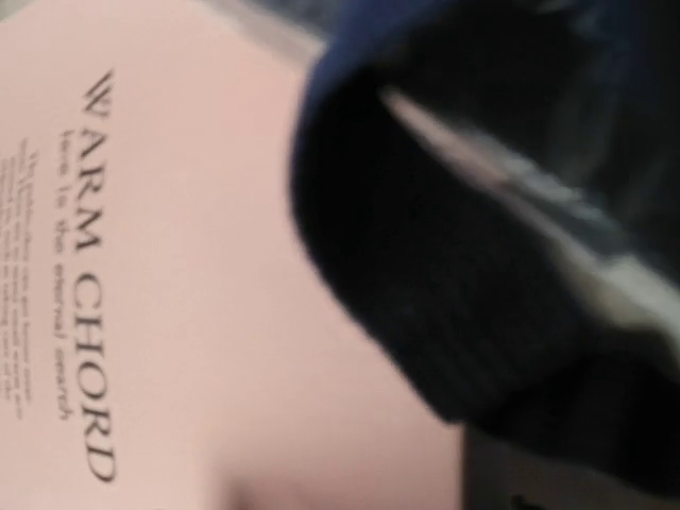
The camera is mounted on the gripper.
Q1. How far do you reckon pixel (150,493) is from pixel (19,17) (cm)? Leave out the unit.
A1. 14.2

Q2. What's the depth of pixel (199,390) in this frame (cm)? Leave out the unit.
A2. 10.7

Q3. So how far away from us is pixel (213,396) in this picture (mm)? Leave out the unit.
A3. 105

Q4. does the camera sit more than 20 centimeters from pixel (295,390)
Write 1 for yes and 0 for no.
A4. 0

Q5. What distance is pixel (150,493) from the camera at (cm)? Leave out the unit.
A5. 11.1

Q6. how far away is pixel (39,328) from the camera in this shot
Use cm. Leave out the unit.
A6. 12.7

